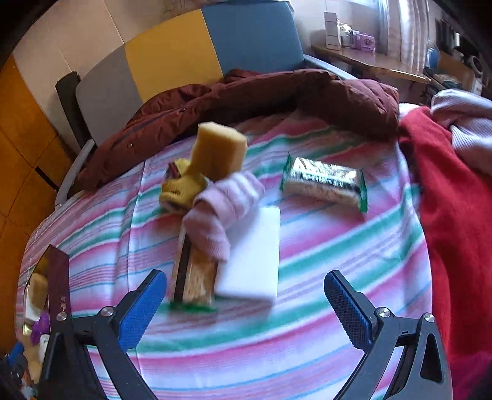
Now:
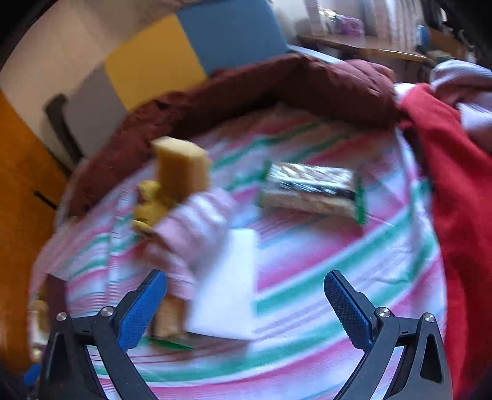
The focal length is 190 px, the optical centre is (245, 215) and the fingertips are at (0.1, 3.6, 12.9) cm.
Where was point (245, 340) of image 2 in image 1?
[268, 302]
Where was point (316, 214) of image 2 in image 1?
[327, 201]
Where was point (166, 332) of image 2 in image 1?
[192, 296]
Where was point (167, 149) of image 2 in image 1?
[210, 131]
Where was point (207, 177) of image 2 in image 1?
[243, 160]
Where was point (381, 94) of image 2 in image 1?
[386, 112]
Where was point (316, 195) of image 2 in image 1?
[329, 186]
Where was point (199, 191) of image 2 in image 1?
[236, 171]
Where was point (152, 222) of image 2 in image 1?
[184, 195]
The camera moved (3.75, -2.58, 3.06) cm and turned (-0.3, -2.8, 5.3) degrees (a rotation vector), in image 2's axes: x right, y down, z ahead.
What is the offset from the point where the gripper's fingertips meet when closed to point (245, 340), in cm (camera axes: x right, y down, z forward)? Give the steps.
Same point in image 1: (268, 302)
Lens distortion: too large to triangulate
Depth by eye ≈ 13.5 cm
Right of the camera ≈ 0.0 cm
Down from the camera ≈ 10.5 cm
From the fingertips = (right, down, depth) − fingertips = (0.0, 10.5, 13.5) − (0.1, 3.6, 12.9) = (-0.1, 6.9, 0.6) cm
Between the fingers? no
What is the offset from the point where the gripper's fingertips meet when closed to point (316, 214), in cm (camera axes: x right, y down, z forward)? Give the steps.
Same point in image 1: (327, 201)
Lens distortion: too large to triangulate
Depth by eye ≈ 17.6 cm
Right of the camera ≈ 6.9 cm
Down from the camera ≈ -0.1 cm
From the fingertips = (right, down, depth) − fingertips = (6.9, -0.1, 17.6) − (0.1, 3.6, 12.9) = (6.8, -3.7, 4.7) cm
Between the fingers? no
